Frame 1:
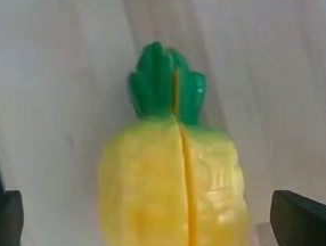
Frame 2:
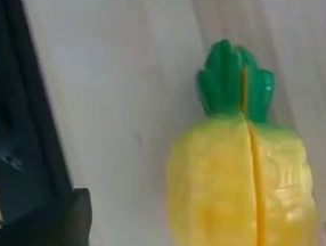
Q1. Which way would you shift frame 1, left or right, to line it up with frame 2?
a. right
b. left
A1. a

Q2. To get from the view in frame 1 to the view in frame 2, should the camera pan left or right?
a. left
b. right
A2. a

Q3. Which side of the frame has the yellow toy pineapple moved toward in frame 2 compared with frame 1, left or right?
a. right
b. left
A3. a

